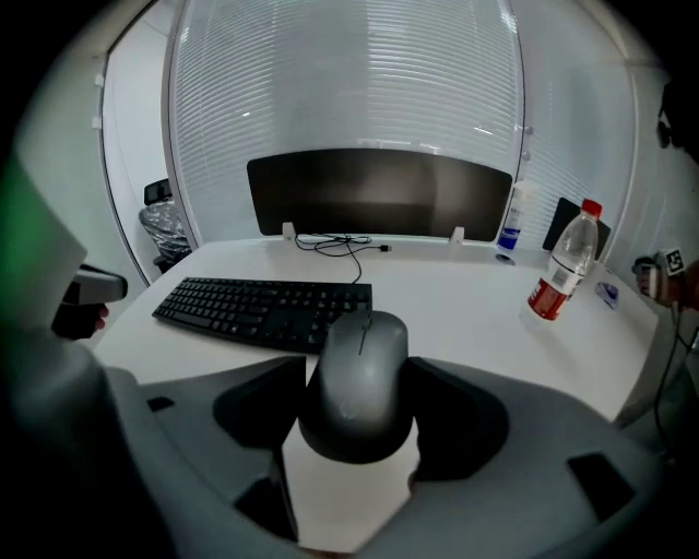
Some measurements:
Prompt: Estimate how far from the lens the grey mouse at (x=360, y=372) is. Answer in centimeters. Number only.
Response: 7.9

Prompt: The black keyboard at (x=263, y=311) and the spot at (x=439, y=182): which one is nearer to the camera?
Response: black keyboard at (x=263, y=311)

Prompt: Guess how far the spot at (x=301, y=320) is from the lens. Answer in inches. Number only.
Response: 8.6

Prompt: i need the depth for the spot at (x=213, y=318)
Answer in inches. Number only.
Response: 8.4

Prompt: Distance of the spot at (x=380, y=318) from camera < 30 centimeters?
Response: yes

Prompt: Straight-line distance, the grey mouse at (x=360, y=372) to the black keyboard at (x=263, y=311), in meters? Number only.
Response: 0.202

